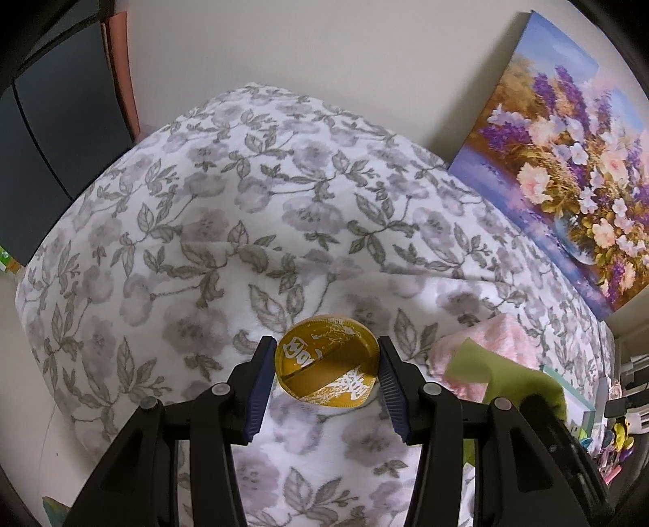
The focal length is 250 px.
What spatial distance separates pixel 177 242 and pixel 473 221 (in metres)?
0.425

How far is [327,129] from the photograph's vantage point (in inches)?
15.03

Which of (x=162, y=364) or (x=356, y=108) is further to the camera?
(x=356, y=108)

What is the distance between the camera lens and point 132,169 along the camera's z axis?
0.290 m

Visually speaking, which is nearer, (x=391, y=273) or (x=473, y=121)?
(x=391, y=273)

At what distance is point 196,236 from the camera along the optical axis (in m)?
0.256

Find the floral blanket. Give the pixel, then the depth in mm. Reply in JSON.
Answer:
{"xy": [243, 227], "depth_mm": 273}

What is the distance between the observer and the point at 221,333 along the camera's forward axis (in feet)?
0.723

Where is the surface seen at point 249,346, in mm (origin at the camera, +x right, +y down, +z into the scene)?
(-69, 64, 220)

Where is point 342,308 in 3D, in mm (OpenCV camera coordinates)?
(19, 30, 250)

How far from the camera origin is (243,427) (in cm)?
6.4

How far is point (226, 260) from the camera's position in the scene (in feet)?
0.820

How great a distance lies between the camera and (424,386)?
0.076 metres

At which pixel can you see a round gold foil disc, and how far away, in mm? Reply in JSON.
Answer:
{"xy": [329, 361], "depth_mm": 106}

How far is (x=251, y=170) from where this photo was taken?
12.37 inches

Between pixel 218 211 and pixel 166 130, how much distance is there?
0.265 metres

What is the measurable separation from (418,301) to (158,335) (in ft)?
0.927

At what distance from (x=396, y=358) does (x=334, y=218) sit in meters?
0.229

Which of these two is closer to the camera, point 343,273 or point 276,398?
point 276,398
